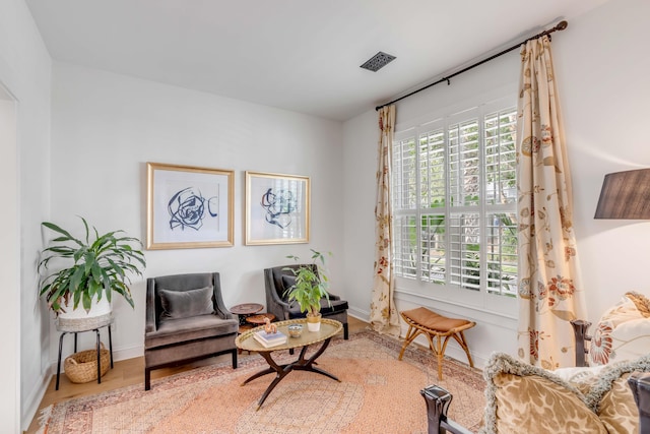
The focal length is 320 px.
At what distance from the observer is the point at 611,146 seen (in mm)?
2217

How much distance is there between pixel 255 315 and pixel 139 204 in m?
1.74

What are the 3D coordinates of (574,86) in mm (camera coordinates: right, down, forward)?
(1876, -978, 2402)

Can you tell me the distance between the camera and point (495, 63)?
2918 mm

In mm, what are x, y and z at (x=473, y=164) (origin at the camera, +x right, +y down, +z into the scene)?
(1433, -509, 3074)

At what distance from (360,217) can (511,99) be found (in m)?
2.32

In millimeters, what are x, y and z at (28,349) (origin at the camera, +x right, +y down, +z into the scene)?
(-2152, 960, 2320)

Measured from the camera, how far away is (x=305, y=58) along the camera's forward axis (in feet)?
9.79

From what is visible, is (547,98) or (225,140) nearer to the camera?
(547,98)

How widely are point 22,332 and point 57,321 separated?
1.65ft

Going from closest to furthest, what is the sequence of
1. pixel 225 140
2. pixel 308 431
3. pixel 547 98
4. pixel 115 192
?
1. pixel 308 431
2. pixel 547 98
3. pixel 115 192
4. pixel 225 140

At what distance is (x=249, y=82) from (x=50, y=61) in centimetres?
179

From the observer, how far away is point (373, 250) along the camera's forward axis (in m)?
4.29

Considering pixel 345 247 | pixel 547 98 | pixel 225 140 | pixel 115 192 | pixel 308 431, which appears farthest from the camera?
pixel 345 247

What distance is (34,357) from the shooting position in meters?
2.46

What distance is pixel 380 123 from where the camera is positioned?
13.3 ft

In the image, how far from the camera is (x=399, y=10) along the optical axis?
2312mm

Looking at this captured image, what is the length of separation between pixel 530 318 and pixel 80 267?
3551 millimetres

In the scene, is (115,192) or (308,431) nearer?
(308,431)

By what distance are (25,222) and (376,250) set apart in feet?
10.9

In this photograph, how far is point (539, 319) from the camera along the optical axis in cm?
240

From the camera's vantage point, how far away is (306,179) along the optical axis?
4.48 m

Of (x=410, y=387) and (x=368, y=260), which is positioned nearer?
(x=410, y=387)
